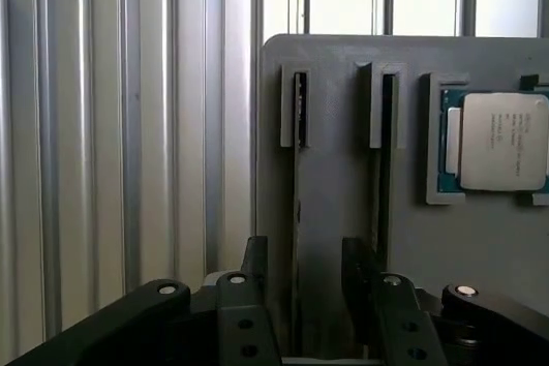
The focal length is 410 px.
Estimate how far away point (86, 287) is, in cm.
19.9
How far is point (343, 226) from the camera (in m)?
0.19
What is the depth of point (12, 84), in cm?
19.6
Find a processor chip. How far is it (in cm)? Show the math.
Pixel: (504, 123)
Edge pixels: (504, 93), (504, 190)
Apparent size = 190 - 93 = 97 px
Actual size ≈ 4.2 cm
Depth = focal length × actual size / apparent size = 410 × 4.2 / 97 = 17.8 cm
